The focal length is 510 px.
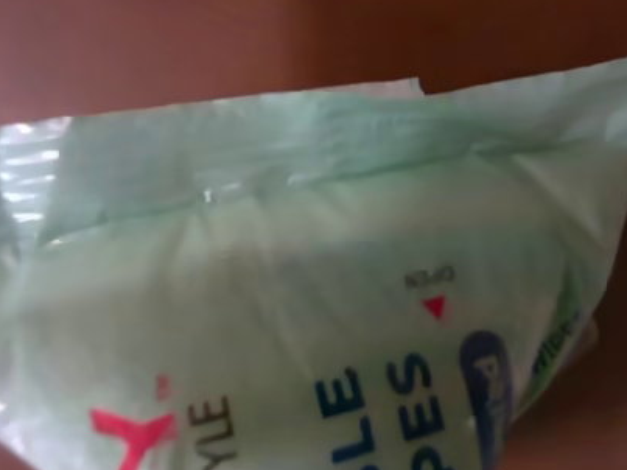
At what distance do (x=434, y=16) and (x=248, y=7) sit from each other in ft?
0.09

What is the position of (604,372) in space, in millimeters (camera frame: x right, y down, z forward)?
(65, 31, 107)

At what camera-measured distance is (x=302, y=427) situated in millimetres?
67

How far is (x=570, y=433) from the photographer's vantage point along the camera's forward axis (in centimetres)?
11.8

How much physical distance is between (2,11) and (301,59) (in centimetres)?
4.0

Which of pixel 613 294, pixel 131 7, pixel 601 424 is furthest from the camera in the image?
pixel 601 424

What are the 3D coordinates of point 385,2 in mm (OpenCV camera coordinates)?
(10, -33, 69)

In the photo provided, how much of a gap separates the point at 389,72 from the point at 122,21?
0.125 ft

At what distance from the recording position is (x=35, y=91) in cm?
7.7

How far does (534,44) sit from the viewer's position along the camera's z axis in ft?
0.23

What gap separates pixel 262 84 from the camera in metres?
0.08

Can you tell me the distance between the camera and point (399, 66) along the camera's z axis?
7.4cm

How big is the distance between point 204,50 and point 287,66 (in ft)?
0.04

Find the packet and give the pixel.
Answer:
[297,301]

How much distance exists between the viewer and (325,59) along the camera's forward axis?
0.242 feet

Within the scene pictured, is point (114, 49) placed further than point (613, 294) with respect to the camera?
No

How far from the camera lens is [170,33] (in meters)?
0.07

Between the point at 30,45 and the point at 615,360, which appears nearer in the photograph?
the point at 30,45
